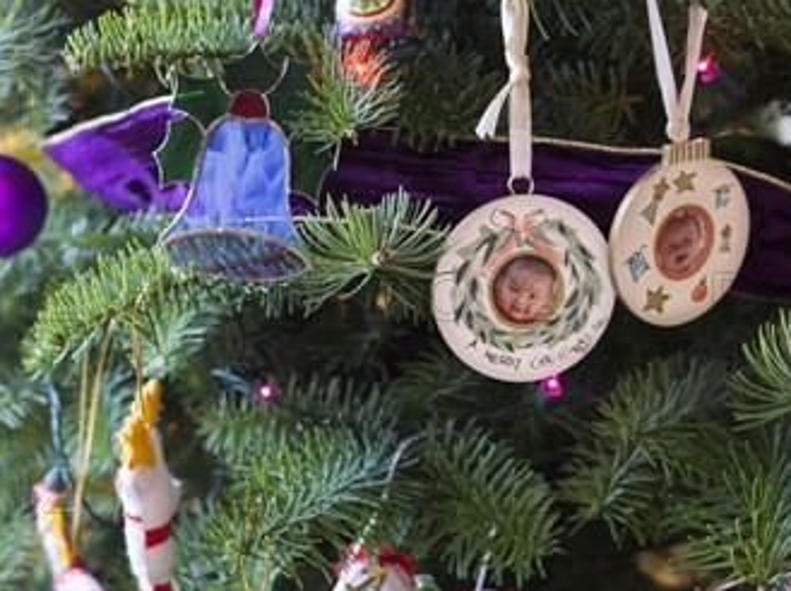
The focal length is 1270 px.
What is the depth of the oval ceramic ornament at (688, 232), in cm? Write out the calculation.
Endpoints: (682, 141), (682, 325)
Actual size ~ 9.2 cm
Size in pixels = 325 - 141 = 184 px
Distance = focal length * actual size / size in pixels = 1270 * 9.2 / 184 = 63.5 cm
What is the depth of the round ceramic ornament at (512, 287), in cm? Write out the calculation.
Endpoints: (523, 193), (523, 382)
Actual size ~ 9.2 cm
Size in pixels = 382 - 193 = 189 px
Distance = focal length * actual size / size in pixels = 1270 * 9.2 / 189 = 61.8 cm
